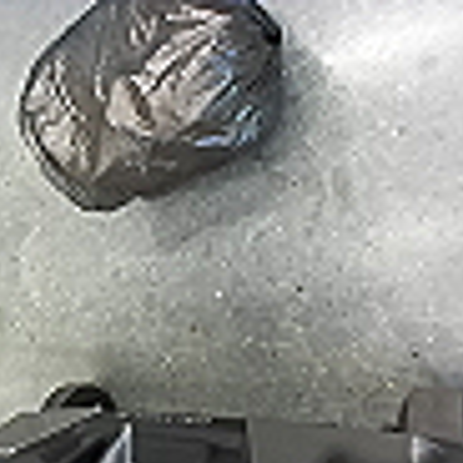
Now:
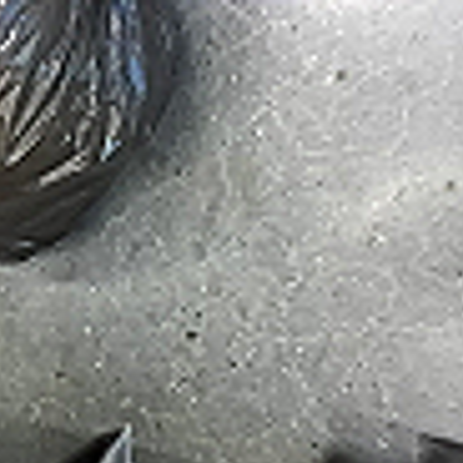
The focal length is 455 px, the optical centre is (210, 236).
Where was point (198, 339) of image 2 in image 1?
[305, 290]
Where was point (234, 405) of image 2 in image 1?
[331, 329]
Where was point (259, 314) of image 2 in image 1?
[349, 269]
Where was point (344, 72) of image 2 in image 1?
[403, 129]
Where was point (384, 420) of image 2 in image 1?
[429, 324]
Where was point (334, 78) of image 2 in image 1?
[397, 132]
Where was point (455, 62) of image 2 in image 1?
out of view
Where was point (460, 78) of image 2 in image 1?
out of view
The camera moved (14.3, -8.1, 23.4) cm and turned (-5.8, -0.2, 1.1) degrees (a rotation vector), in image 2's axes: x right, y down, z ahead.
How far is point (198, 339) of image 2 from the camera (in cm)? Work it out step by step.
Match in image 1: (305, 290)
Lens distortion: small
With the camera's turn undone = (305, 290) rotated by (5.8, 0.2, -1.1) degrees = (307, 242)
Disparity in x = 307 - 198 = 109 px
Pixels from centre = 307 - 210 = 97 px
Depth = (focal length × move right - pixels from centre × move ahead) / disparity = (455 × 14.3 - 97 × 23.4) / 109 = (6506.5 - 2269.8) / 109 = 4236.7 / 109 = 38.9 cm
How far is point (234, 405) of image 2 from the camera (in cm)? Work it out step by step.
Match in image 1: (331, 329)
Lens distortion: small
With the camera's turn undone = (331, 329) rotated by (5.8, 0.2, -1.1) degrees = (332, 280)
Disparity in y = 280 - 405 = -125 px
Pixels from centre = 280 - 236 = 44 px
Depth = (focal length × move down - pixels from centre × move ahead) / disparity = (455 × (-8.1) - 44 × 23.4) / (-125) = (-3685.5 - 1029.6) / (-125) = -4715.1 / (-125) = 37.7 cm
